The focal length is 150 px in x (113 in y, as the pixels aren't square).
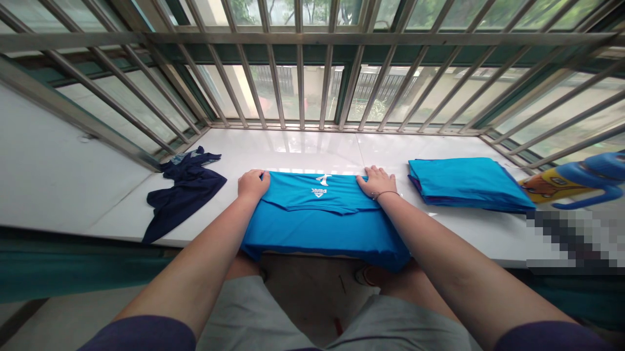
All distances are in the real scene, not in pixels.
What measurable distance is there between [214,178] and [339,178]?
435mm

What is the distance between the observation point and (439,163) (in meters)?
0.548

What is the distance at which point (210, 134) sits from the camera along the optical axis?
0.817m

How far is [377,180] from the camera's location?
1.624 ft

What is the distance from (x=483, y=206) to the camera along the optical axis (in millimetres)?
439

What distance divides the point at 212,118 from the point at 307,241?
36.67 inches

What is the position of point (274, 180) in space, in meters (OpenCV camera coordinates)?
(-0.117, 0.046, 0.532)

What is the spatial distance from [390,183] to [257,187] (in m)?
0.423

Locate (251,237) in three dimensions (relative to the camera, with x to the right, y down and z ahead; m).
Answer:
(-0.152, 0.238, 0.407)

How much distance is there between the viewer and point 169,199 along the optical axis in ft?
1.552

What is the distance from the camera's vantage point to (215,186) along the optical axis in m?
0.510

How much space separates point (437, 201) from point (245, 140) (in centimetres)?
90.6

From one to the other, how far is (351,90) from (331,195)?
21.79 inches

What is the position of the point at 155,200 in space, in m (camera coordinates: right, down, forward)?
(-0.477, 0.122, 0.472)

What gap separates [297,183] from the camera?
1.745ft

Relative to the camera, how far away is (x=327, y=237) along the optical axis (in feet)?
1.336

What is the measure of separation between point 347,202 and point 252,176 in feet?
1.039

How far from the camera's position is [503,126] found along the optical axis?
73.1cm
